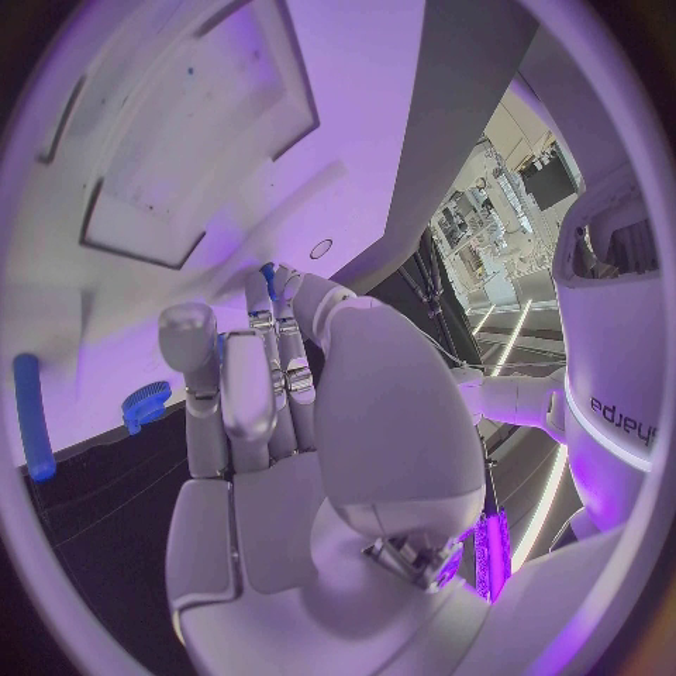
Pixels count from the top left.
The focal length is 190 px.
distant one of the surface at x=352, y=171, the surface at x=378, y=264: the surface at x=378, y=264
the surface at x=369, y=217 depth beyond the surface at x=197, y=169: 136 millimeters
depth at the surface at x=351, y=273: 321 millimeters
